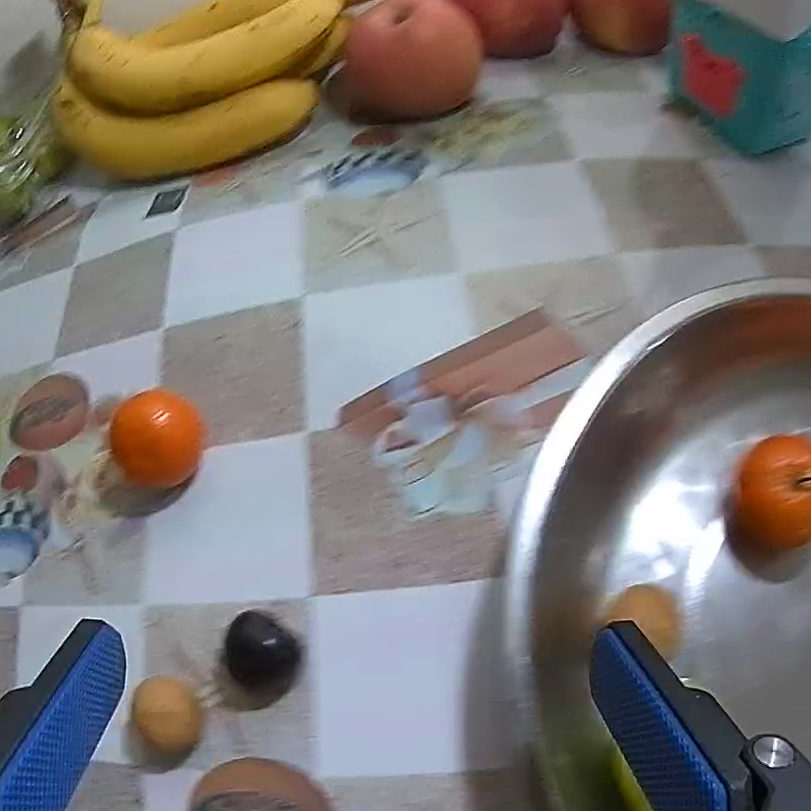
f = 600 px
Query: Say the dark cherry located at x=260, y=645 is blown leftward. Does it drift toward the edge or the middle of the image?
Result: The edge.
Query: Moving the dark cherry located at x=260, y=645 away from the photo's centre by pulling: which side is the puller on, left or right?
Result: Left.
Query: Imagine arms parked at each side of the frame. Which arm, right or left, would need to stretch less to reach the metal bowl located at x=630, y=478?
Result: Right.
